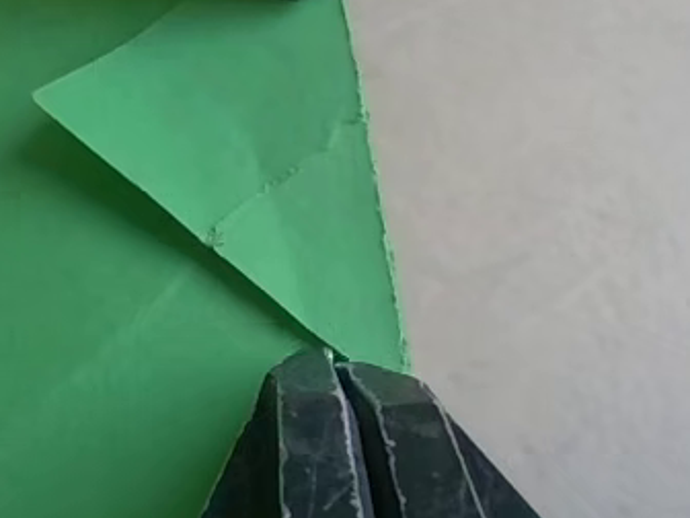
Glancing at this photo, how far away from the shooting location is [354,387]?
88mm

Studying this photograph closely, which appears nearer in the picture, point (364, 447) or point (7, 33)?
point (364, 447)

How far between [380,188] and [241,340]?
0.095 feet

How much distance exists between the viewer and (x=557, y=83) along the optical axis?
0.402 feet

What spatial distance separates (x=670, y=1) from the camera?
12.9cm

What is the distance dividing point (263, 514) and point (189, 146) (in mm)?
68

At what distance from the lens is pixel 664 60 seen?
12.4 centimetres

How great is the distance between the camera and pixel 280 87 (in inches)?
4.95

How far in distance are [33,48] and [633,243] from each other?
0.320 feet

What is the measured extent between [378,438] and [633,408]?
0.041m

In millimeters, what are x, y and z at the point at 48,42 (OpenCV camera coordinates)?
(-49, -36, 130)

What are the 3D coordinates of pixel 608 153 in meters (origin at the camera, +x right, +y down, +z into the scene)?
(0.037, -0.015, 0.117)

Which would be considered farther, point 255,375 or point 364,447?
point 255,375

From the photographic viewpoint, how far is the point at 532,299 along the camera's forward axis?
0.352ft

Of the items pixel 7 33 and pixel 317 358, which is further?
pixel 7 33

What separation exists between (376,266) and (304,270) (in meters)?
0.010

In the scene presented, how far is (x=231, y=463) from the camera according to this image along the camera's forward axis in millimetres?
74

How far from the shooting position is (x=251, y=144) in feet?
0.397

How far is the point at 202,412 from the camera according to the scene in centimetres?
10.2

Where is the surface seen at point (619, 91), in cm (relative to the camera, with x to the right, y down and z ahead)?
(4.0, -2.5, 12.2)

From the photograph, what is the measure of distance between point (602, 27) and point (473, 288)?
49 millimetres
